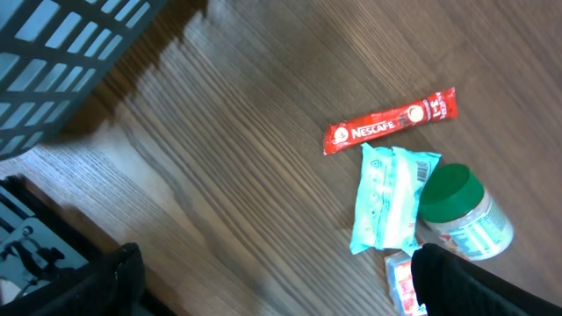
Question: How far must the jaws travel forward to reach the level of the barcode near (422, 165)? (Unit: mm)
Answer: 190 millimetres

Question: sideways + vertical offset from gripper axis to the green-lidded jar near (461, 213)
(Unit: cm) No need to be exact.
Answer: 17 centimetres right, 9 centimetres down

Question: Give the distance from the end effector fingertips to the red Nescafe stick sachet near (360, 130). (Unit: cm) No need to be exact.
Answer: 24 centimetres

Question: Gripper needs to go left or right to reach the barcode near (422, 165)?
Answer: Right

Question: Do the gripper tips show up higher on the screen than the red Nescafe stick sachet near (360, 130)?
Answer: No

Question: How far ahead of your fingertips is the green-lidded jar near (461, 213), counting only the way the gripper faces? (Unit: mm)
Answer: 148 millimetres

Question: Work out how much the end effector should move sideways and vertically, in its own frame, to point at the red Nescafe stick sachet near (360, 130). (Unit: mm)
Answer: 85 millimetres right, 36 millimetres down

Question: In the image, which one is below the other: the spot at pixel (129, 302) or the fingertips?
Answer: The spot at pixel (129, 302)

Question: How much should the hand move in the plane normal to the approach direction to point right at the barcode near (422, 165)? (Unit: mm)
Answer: 147 millimetres right, 64 millimetres down

